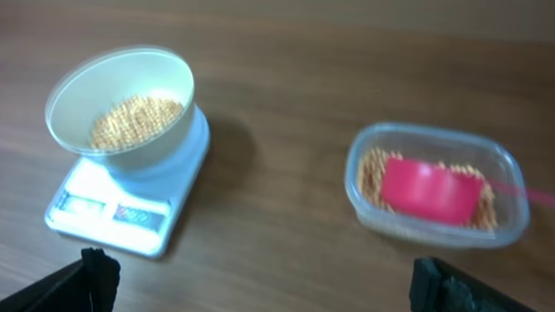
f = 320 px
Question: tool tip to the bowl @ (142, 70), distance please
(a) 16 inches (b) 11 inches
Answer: (a) 16 inches

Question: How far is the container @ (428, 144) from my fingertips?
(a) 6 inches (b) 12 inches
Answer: (b) 12 inches

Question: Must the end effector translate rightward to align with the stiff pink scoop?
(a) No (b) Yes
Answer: (b) Yes

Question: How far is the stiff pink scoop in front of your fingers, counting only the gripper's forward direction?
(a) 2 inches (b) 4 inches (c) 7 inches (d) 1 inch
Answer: (c) 7 inches

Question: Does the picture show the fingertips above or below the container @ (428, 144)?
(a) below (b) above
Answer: (a) below

